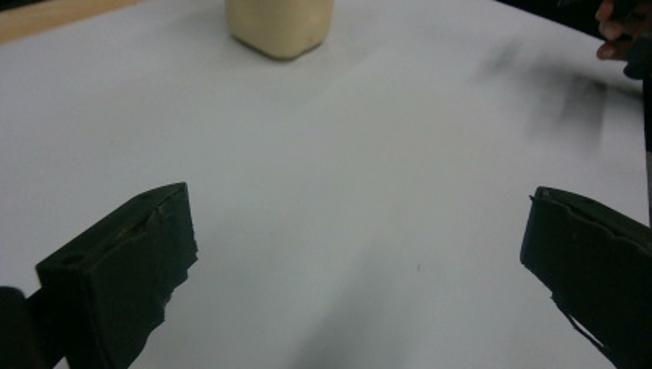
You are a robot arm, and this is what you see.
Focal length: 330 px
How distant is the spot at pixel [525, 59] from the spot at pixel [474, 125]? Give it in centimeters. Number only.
17.4
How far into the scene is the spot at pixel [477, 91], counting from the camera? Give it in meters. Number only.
0.335
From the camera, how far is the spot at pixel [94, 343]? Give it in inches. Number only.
2.2
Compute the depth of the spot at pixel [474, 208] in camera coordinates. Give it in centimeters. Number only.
23.4
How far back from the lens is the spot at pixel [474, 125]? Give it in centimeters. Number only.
29.8
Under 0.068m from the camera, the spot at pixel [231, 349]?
no
